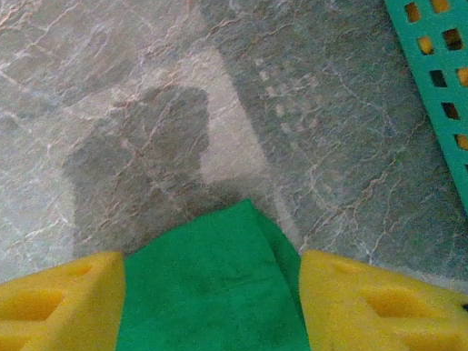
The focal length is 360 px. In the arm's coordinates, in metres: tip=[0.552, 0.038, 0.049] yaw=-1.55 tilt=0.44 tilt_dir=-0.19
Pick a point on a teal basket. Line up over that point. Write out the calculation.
Teal basket: pixel (434, 55)
Spot straight below the gripper: (205, 239)
Error right in the image ≈ 0.065 m
Error up in the image ≈ 0.058 m
Image right, in the arm's axes = (cos(yaw), sin(yaw)) = (cos(-1.55), sin(-1.55)) = (0.021, -1.000)
Image up, in the arm's axes = (-sin(yaw), cos(yaw)) = (1.000, 0.021)
Move = error right × image right + error up × image up = 0.065 × (0.021, -1.000) + 0.058 × (1.000, 0.021) = (0.059, -0.064) m
Target = tip + move = (0.552, 0.038) + (0.059, -0.064) = (0.611, -0.026) m
Length of the move = √(0.059² + (-0.064)²) = 0.087 m
Lined up already (within 0.02 m)? 0.087 ≥ 0.02, so no
